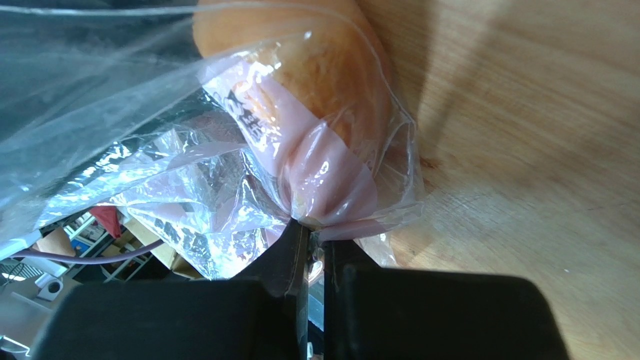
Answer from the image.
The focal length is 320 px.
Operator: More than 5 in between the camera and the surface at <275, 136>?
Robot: No
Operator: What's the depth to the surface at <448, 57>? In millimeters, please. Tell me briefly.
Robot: The distance from the camera to the surface at <448, 57> is 63 mm.
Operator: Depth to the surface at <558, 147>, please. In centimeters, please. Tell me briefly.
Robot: Looking through the camera, the surface at <558, 147> is about 6.2 cm away.
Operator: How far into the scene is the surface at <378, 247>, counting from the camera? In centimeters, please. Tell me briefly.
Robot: The distance between the lens and the surface at <378, 247> is 15.6 cm.
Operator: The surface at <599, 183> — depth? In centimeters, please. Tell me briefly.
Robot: In camera coordinates, the surface at <599, 183> has a depth of 6.3 cm.
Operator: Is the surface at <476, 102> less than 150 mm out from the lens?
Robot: Yes
